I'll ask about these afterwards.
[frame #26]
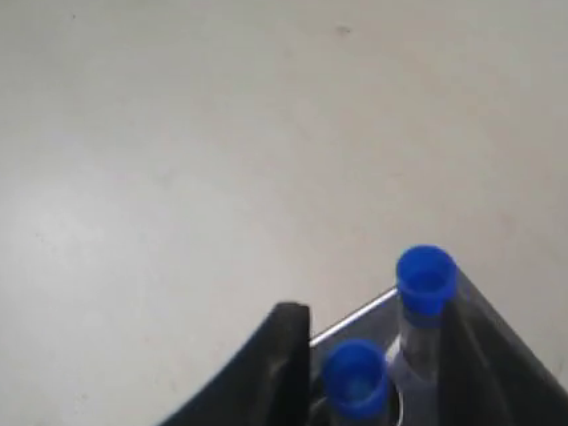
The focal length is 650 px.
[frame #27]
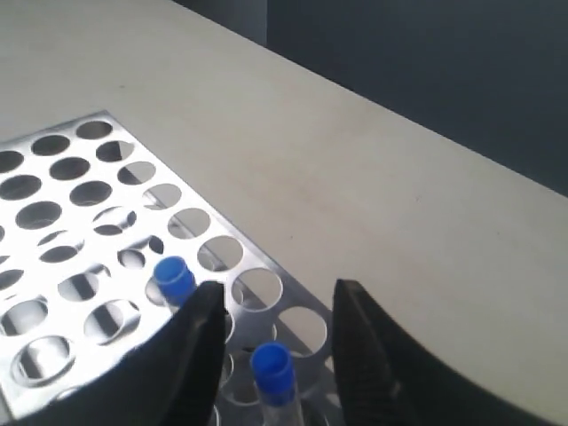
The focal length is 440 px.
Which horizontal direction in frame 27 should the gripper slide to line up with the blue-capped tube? left
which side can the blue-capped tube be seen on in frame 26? right
